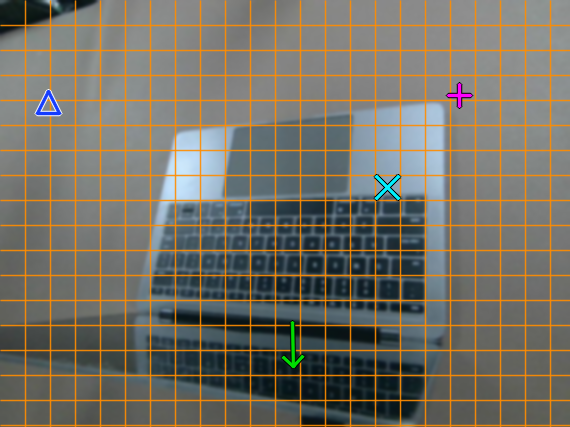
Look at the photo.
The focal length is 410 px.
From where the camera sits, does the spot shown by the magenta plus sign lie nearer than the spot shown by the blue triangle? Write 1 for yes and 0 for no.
1
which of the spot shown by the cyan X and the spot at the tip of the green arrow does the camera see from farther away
spot shown by the cyan X
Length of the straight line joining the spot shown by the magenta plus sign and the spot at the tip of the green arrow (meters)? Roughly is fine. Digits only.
0.29
